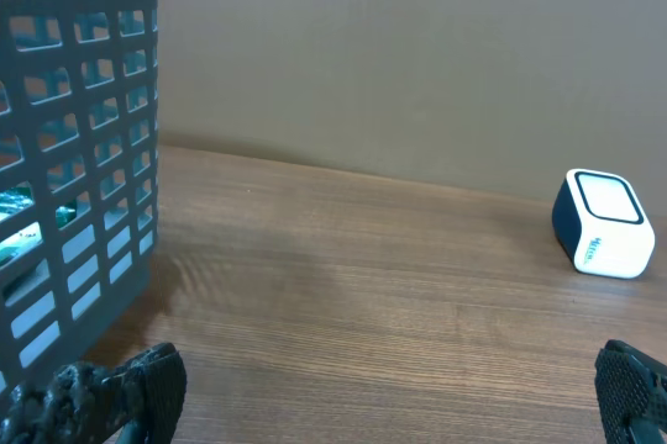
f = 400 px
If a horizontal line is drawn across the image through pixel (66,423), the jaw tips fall above it.
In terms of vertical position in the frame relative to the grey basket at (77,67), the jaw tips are further down.
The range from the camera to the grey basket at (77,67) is 207 millimeters.
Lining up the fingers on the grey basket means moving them 164 millimeters left and 54 millimeters up.
